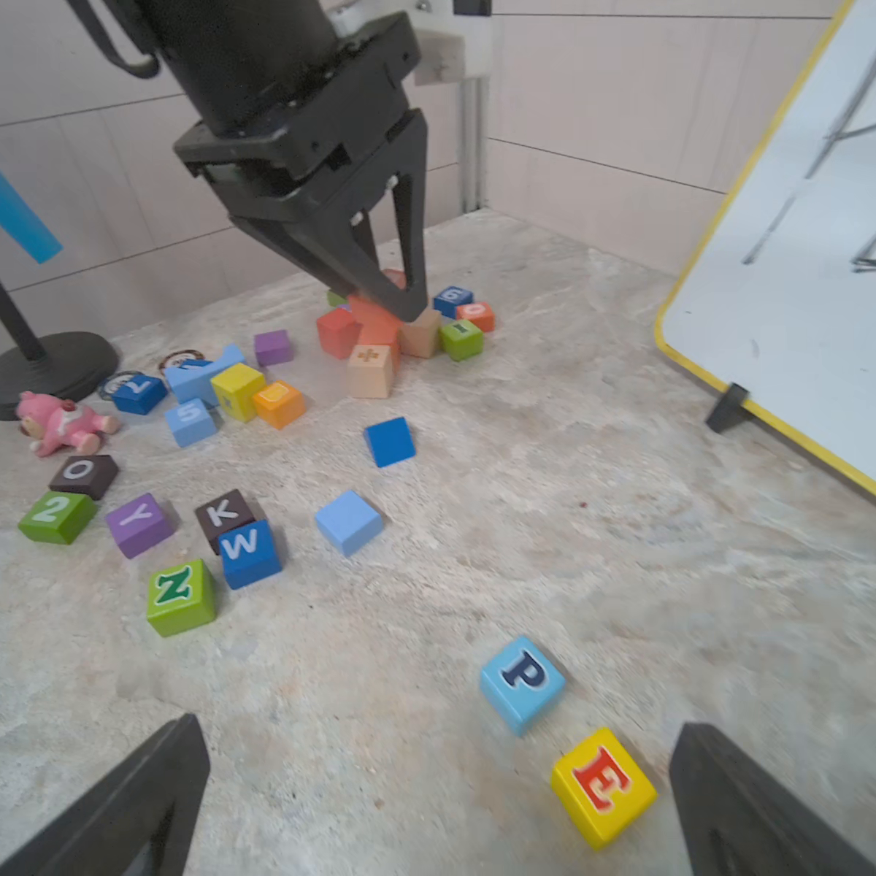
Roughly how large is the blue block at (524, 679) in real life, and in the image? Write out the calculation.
Actual size ≈ 3.2 cm
Edges: (495, 708), (546, 658)
Size in pixels = sqrt((546 - 495)^2 + (708 - 658)^2) = 71 px
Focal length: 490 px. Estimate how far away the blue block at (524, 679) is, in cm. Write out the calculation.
Depth = focal length * actual size / size in pixels = 490 * 3.2 / 71 = 22.1 cm
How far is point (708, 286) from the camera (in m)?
0.362
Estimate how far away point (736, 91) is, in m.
0.425
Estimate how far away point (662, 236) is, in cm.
53.1
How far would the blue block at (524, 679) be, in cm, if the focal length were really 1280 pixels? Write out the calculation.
Depth = focal length * actual size / size in pixels = 1280 * 3.2 / 71 = 57.7 cm
